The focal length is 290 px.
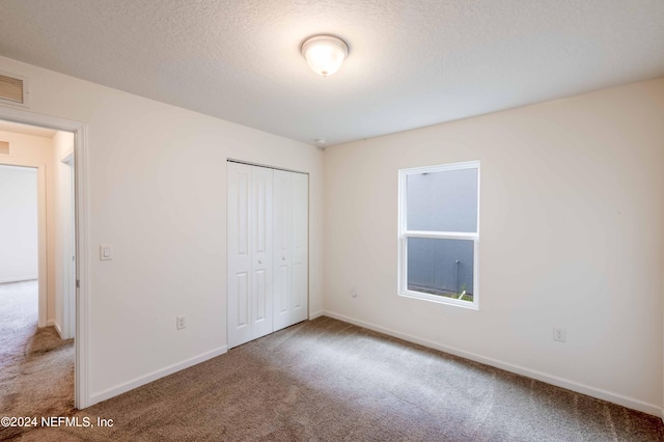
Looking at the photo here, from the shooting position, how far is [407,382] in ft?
8.34

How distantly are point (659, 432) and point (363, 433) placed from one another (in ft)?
6.46

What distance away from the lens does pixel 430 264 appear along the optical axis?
11.5 ft

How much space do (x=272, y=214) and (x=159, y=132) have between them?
4.86ft

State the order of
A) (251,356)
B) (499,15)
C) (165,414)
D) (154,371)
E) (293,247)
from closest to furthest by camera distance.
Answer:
(499,15), (165,414), (154,371), (251,356), (293,247)

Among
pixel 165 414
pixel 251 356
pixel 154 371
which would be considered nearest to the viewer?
pixel 165 414

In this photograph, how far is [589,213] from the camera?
2.36 metres

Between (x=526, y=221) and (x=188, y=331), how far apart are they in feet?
10.9

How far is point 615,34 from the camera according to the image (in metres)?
1.59

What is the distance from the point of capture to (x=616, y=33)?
158 cm

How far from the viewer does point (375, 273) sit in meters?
3.72

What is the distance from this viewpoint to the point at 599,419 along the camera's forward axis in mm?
2066

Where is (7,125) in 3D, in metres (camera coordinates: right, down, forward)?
(-3.67, -1.08, 3.29)

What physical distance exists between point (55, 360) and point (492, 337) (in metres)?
4.30

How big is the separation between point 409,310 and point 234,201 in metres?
2.36

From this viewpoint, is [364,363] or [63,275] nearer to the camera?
[364,363]

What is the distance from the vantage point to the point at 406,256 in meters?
3.54

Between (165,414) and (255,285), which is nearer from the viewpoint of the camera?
(165,414)

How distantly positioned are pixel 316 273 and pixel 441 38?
128 inches

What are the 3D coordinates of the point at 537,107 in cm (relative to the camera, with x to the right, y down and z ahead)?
(181, -100, 255)

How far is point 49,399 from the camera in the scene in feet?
7.38

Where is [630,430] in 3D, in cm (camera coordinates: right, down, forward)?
(201, 141, 196)

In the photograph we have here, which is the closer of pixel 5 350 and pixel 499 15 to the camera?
pixel 499 15
